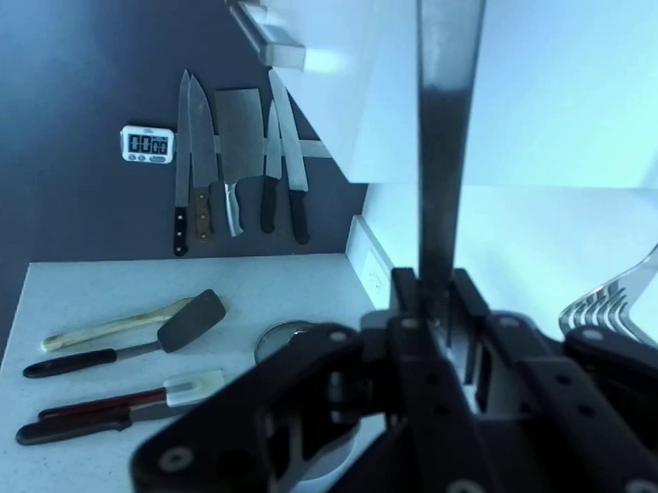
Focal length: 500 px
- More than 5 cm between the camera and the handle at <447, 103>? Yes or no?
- yes
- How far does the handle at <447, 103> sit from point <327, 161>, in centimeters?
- 89.8 cm
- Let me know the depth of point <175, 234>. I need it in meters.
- 1.019 m
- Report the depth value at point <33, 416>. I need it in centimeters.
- 69.6 cm
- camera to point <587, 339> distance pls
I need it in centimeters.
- 11.8 cm
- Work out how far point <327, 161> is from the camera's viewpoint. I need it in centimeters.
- 100.5 cm
